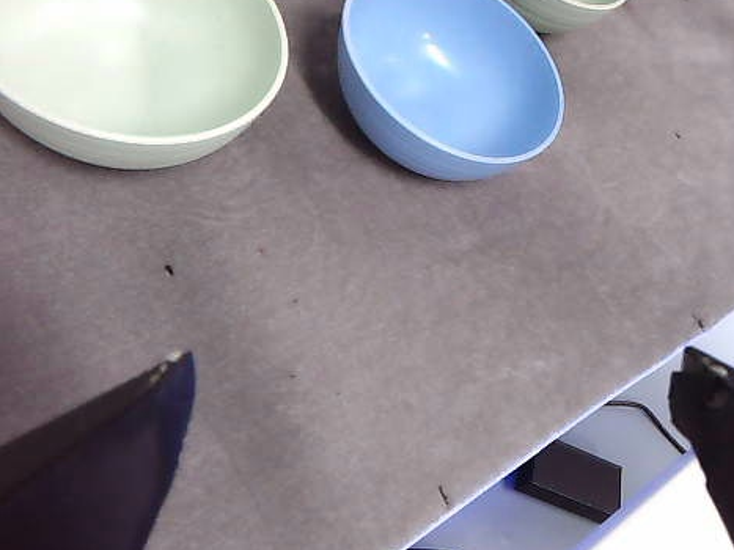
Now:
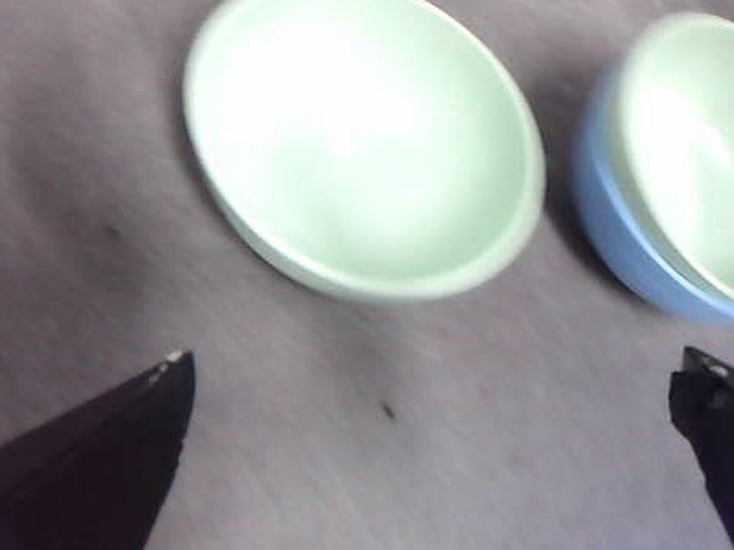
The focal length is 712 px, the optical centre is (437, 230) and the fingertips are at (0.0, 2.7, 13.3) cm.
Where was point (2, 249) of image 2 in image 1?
out of view
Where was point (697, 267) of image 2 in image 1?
[441, 138]
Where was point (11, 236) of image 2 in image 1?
out of view
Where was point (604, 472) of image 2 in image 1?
[377, 307]
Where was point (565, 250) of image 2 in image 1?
[339, 140]
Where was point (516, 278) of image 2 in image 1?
[294, 165]
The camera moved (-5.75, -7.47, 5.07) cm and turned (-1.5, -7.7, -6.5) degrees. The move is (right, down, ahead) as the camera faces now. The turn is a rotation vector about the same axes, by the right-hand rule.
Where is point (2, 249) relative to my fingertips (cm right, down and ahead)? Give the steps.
In image 1: out of view, so can't triangulate
Depth ≈ 25.7 cm
Right of the camera = (x − centre x) × depth / focal length = (2 − 437) × 25.7 / 712 = -15.7 cm
Down from the camera = (y − centre y) × depth / focal length = (249 − 230) × 25.7 / 712 = 0.7 cm
Offset = (right, down, depth) − fingertips = (-15.7, 0.7, 25.7) − (0.0, 2.7, 13.3) = (-15.7, -2.0, 12.4) cm
Would the fingertips close on that exact spot? no
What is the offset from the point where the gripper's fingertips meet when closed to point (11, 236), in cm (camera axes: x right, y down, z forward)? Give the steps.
In image 1: out of view, so can't triangulate
Depth ≈ 26.0 cm
Right of the camera ≈ -15.4 cm
Down from the camera ≈ 0.2 cm
Offset = (right, down, depth) − fingertips = (-15.4, 0.2, 26.0) − (0.0, 2.7, 13.3) = (-15.4, -2.5, 12.7) cm
Would the fingertips close on that exact spot? no
